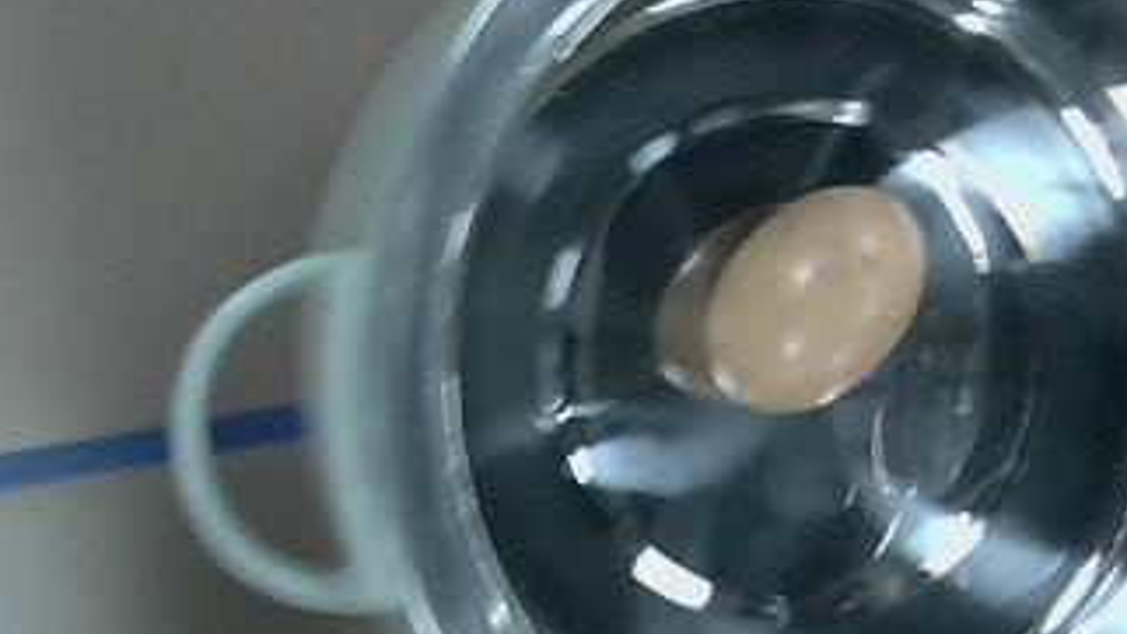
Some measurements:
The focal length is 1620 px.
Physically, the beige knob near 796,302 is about 2.5 inches in length.
